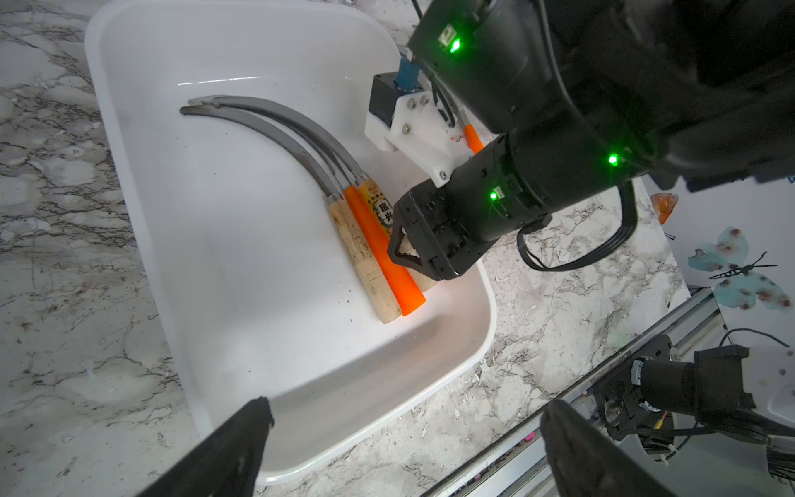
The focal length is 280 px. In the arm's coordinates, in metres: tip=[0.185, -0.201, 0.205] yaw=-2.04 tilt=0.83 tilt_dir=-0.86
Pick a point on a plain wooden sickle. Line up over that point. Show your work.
Plain wooden sickle: pixel (366, 258)
Spot straight below the gripper: (324, 365)
Error right in the image ≈ 0.033 m
Error up in the image ≈ 0.096 m
Image right, in the arm's axes = (cos(yaw), sin(yaw)) = (cos(-2.04), sin(-2.04)) = (-0.452, -0.892)
Image up, in the arm's axes = (-sin(yaw), cos(yaw)) = (0.892, -0.452)
Move = error right × image right + error up × image up = 0.033 × (-0.452, -0.892) + 0.096 × (0.892, -0.452) = (0.071, -0.073) m
Target = tip + move = (0.185, -0.201) + (0.071, -0.073) = (0.256, -0.274) m
Distance to move = √(0.071² + (-0.073)²) = 0.102 m
Lined up already (within 0.02 m)? 0.102 ≥ 0.02, so no
